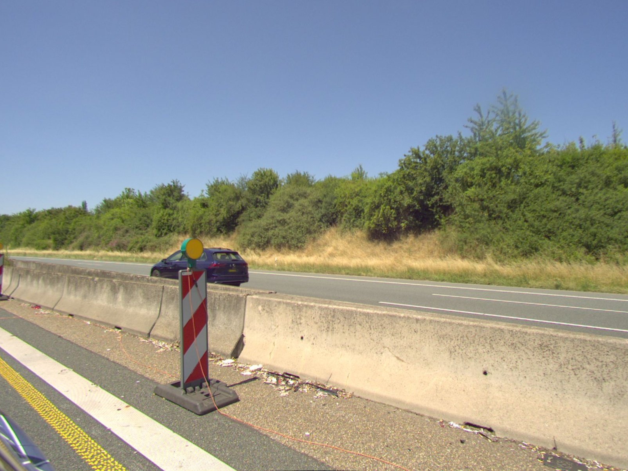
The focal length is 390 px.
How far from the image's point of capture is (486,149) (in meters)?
25.4

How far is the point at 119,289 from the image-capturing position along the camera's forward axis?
7.17 metres

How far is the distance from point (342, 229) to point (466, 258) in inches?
486

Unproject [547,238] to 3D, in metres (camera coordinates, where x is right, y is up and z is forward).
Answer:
(12.39, -0.18, 20.60)

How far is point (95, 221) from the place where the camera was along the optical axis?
7435 cm

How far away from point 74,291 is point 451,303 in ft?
30.9

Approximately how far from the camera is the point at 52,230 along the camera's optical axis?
76.7m

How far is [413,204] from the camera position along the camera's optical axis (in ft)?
95.5

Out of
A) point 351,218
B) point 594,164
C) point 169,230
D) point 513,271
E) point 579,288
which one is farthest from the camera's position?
point 169,230

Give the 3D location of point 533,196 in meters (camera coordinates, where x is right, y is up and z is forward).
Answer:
(13.12, 2.28, 23.17)

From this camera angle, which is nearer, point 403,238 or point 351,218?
point 403,238

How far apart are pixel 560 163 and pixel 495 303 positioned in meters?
17.6

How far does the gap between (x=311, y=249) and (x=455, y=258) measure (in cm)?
1325

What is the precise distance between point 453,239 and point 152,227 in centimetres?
4317

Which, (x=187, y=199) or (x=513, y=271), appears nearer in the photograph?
(x=513, y=271)

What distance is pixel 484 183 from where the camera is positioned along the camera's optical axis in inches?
1031

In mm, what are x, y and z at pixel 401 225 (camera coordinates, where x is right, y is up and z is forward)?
(6609, 778, 29510)

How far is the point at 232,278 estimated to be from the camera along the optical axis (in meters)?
11.7

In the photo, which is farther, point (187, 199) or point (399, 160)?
point (187, 199)

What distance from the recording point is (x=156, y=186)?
66.7 meters

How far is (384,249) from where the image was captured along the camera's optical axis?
1157 inches

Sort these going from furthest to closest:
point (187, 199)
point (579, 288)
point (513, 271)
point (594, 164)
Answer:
1. point (187, 199)
2. point (594, 164)
3. point (513, 271)
4. point (579, 288)

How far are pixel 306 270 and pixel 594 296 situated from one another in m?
11.4
